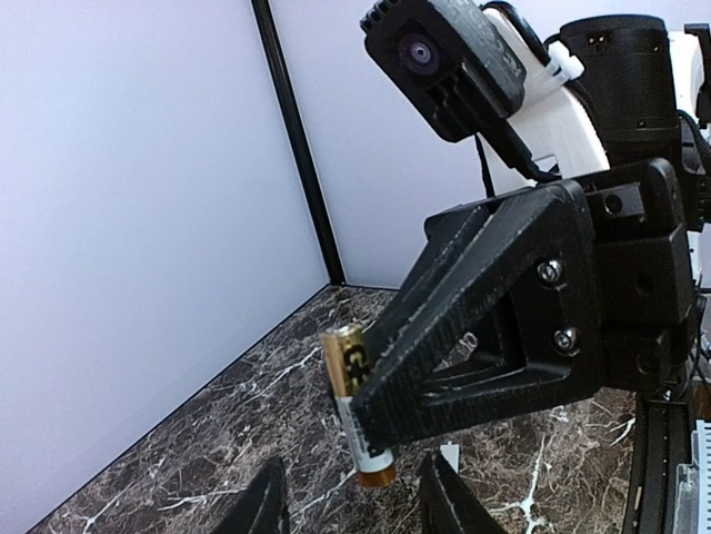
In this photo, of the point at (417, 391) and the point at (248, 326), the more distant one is the point at (248, 326).
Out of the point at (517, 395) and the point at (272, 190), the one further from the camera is the point at (272, 190).
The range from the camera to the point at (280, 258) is 89cm.
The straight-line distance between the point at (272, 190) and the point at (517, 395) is 83cm.
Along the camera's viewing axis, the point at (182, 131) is 67cm out.
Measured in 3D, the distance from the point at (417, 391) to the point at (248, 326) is 77cm.
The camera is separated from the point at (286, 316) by 91cm.
